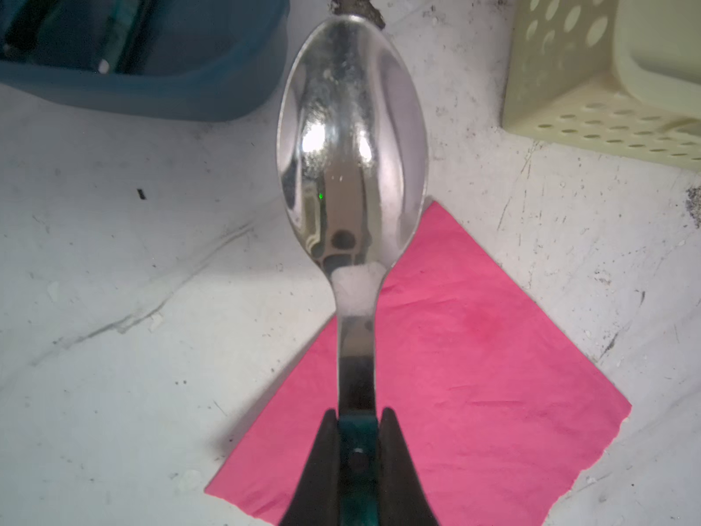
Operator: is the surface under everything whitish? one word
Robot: Yes
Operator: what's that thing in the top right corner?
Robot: It's a pale yellow-green plastic basket with holes in its sides.
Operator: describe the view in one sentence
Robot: A gripper holds a shiny metal spoon over a scuffed white surface with a pink napkin, a blue-teal tub and a pale green basket around it.
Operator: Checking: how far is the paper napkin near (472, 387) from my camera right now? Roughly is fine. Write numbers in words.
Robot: nineteen centimetres
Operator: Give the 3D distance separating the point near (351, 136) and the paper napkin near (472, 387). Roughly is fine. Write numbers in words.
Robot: seventeen centimetres
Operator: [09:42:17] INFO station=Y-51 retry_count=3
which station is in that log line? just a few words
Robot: Station Y-51
